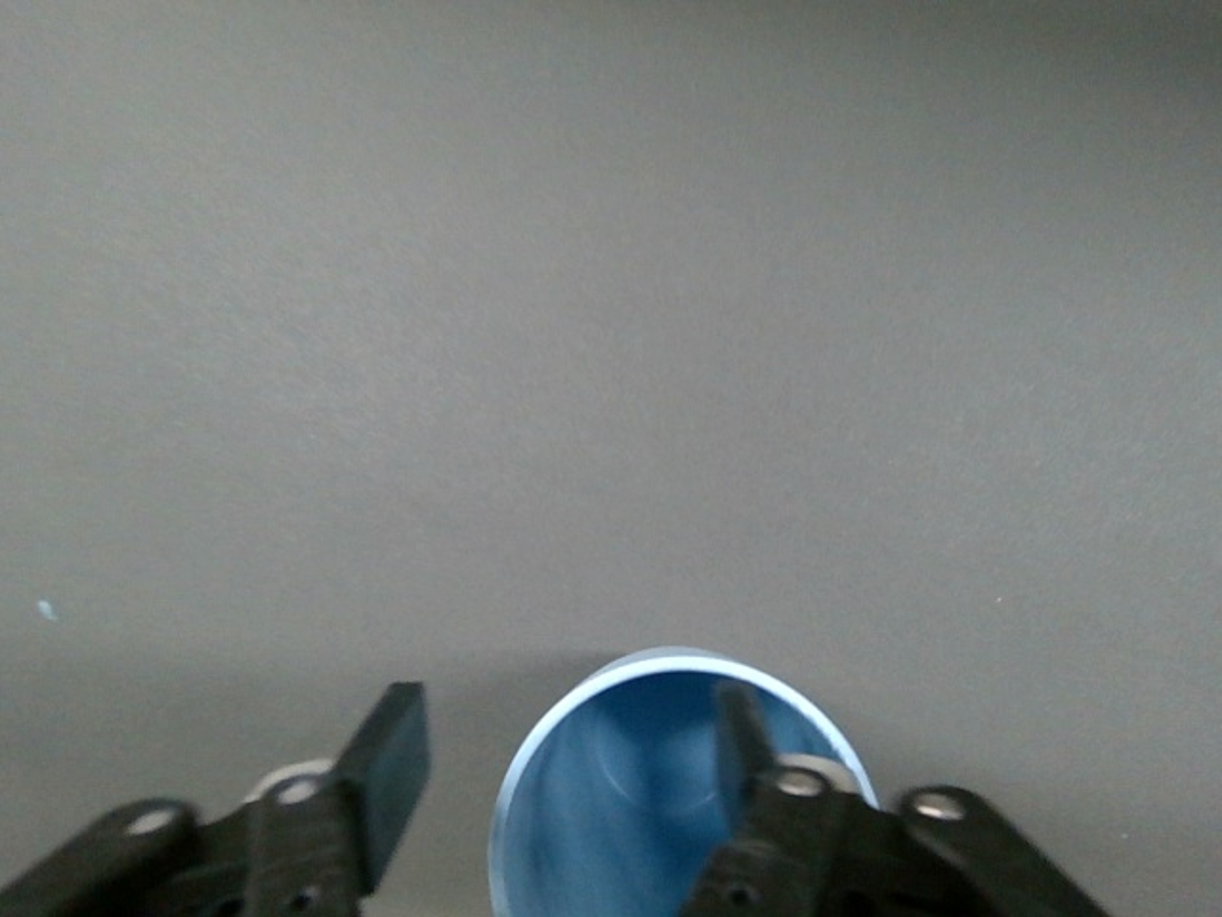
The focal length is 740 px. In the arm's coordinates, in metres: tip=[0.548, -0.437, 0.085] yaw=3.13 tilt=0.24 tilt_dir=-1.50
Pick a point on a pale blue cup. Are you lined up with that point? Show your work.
Pale blue cup: at (608, 820)
Spot straight below the gripper: (584, 711)
Gap right in the image: about 0.005 m
Gap up in the image: about -0.033 m
Image right, in the arm's axes = (cos(yaw), sin(yaw)) = (cos(3.13), sin(3.13)) = (-1.000, 0.012)
Image up, in the arm's axes = (-sin(yaw), cos(yaw)) = (-0.012, -1.000)
Move = gap right * image right + gap up * image up = 0.005 * (-1.000, 0.012) + (-0.033) * (-0.012, -1.000) = (-0.005, 0.033) m
Target = tip + move = (0.548, -0.437) + (-0.005, 0.033) = (0.543, -0.404) m
Length of the move = sqrt((-0.005)^2 + 0.033^2) = 0.033 m
Lined up (within 0.02 m)? 0.033 >= 0.02, so no
